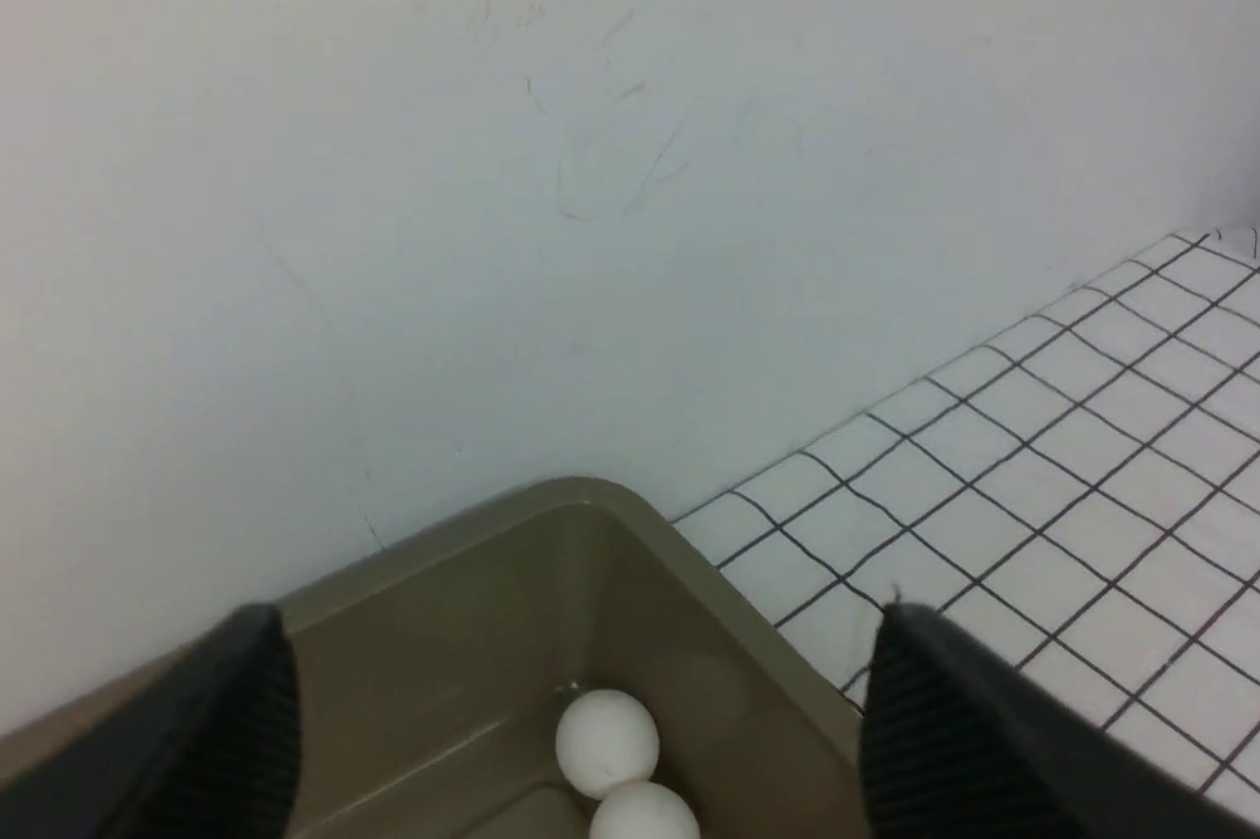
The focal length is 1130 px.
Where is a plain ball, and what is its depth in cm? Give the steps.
Position in the image: (607, 740)
Edges: (558, 762), (652, 720)
Span in pixels = √((652 − 558)² + (762 − 720)²) = 103 px
True span ≈ 3.9 cm
Distance from the camera = focal length × true span ÷ span in pixels = 1130 × 3.9 ÷ 103 = 42.8 cm
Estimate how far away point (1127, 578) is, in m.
0.536
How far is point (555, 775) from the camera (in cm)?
45.4
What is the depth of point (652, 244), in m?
0.429
